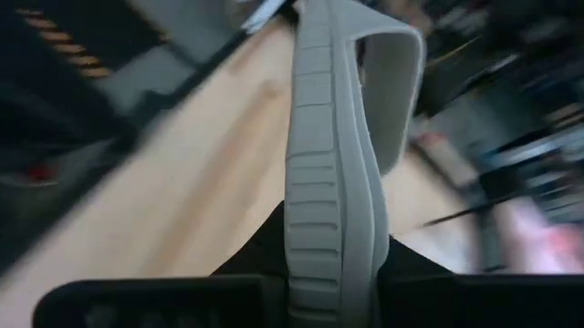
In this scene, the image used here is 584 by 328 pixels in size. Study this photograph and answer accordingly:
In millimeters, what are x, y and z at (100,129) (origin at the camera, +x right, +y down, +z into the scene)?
(-182, -31, 283)

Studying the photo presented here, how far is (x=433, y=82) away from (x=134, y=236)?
2.034ft

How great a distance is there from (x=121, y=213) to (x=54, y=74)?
14.7cm

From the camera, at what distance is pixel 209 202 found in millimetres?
326

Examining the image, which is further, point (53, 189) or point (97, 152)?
point (97, 152)

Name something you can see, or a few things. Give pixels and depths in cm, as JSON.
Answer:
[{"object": "wide strap", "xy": [401, 91], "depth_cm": 13.8}]

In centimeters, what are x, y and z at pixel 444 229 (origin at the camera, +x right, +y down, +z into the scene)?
(33.5, 14.6, 64.1)

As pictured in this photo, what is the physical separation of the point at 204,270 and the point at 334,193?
262 mm

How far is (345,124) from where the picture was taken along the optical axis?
0.08 meters

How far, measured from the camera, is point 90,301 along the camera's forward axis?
3.6 cm

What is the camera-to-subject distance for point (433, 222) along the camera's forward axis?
0.62 m

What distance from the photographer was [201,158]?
1.124 ft

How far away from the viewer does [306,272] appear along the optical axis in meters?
0.06

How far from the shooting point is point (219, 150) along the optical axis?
364mm

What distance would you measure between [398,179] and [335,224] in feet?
1.91

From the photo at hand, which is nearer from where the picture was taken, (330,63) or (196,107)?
(330,63)

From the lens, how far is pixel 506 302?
0.04 metres

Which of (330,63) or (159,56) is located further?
(159,56)
